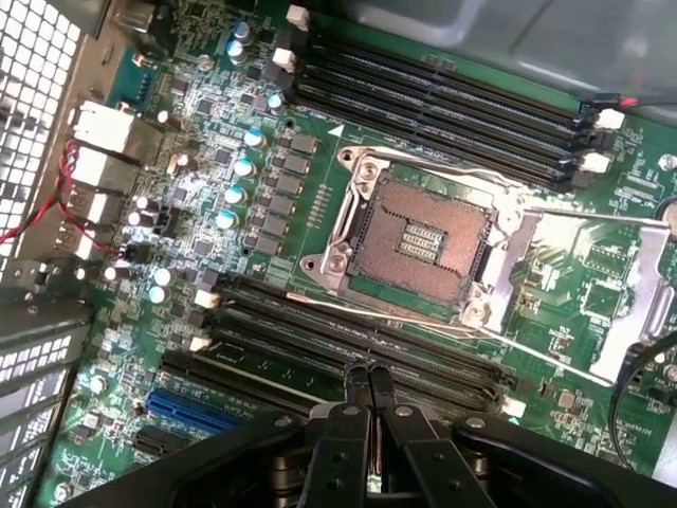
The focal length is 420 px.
Operator: Estimate, in the real 3D scene, the distance from the spot at pixel (142, 198) to the spot at pixel (342, 135). I need it in cm. A rough figure will do. Use a full sentence.
Robot: The vector from the spot at pixel (142, 198) to the spot at pixel (342, 135) has a length of 10 centimeters.
Operator: Depth to the spot at pixel (342, 135), please. I need it in cm. A rough figure will do. Use a full sentence.
Robot: Relative to the camera, the spot at pixel (342, 135) sits at a depth of 20 centimeters.
Operator: Please compute the straight-line distance between the spot at pixel (212, 16) and the spot at pixel (303, 55). I need it in cm. A rough figure will do. Use a full sentence.
Robot: From the spot at pixel (212, 16) to the spot at pixel (303, 55) it is 6 centimeters.
Operator: Would you say the spot at pixel (454, 165) lies more than 47 centimeters from where the camera is? Yes or no?
Robot: No
Operator: I'd like the distance from the camera to the spot at pixel (142, 198). I need it in cm. A rough figure will do. Use a full sentence.
Robot: From the viewpoint of this photo, the spot at pixel (142, 198) is 20 centimeters away.
Operator: How far away does the spot at pixel (212, 16) sit from the point where this was shot in cm? A rough figure will do. Use a full sentence.
Robot: The z-distance from the camera to the spot at pixel (212, 16) is 20 centimeters.
Operator: Relative to the camera, is the spot at pixel (672, 339) nearer than the spot at pixel (103, 446)? Yes or no?
Robot: Yes
Operator: So how far away from us is the spot at pixel (303, 55) in this picture in cm? A rough figure will do. Use a full sentence.
Robot: The distance between the lens and the spot at pixel (303, 55) is 19 centimeters.
